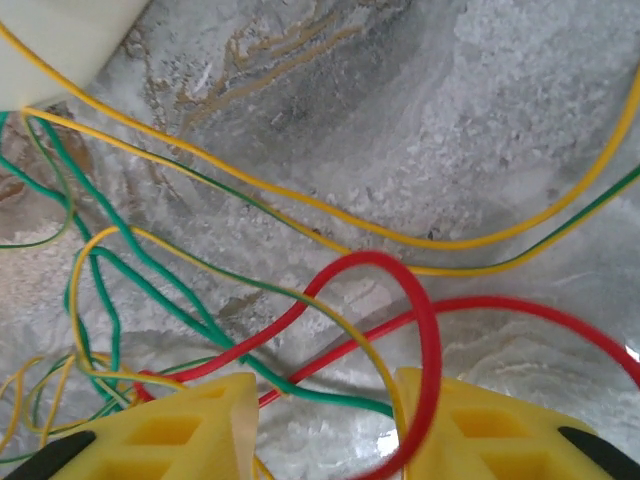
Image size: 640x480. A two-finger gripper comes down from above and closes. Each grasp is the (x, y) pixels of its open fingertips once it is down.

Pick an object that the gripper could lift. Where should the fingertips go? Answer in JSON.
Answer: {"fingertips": [[268, 226], [299, 142]]}

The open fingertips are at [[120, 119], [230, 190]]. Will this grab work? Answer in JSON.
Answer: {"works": false, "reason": "slips"}

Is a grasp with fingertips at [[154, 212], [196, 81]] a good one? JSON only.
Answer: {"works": true}

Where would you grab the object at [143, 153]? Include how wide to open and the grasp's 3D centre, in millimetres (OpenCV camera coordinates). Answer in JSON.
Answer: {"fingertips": [[189, 206], [214, 111]], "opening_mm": 30, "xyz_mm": [-35, -23, 113]}

